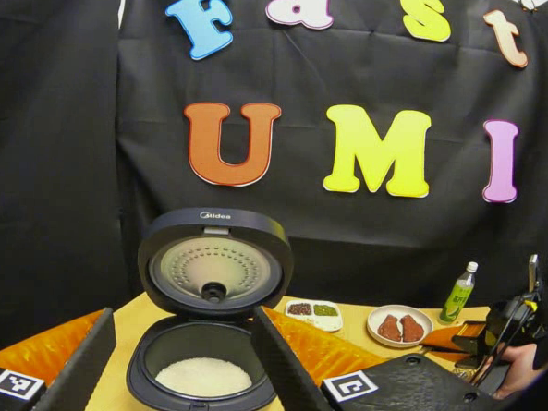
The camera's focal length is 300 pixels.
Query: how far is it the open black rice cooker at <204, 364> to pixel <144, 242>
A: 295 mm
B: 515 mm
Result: A
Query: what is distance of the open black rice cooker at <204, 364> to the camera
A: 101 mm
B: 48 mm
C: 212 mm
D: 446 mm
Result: D
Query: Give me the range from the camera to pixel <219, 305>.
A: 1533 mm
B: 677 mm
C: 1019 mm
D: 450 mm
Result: D
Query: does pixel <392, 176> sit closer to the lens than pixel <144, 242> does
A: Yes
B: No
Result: B
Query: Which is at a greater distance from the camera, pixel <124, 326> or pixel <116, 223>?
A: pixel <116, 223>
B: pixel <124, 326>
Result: A
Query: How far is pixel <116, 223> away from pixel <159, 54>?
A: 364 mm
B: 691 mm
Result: B
